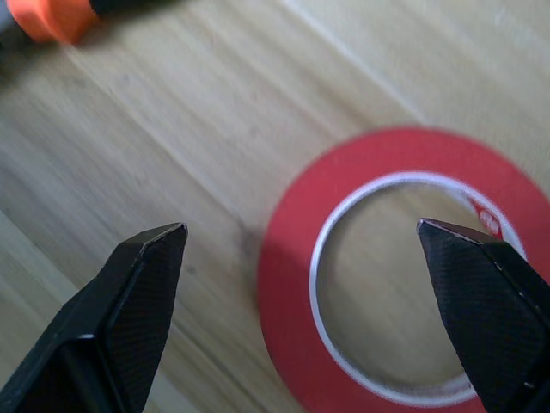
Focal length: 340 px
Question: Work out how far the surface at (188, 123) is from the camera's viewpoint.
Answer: 0.129 metres

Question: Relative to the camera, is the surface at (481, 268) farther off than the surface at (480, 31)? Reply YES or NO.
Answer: NO

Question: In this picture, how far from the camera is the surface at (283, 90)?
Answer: 0.134 metres

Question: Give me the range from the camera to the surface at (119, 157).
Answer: 0.125 metres

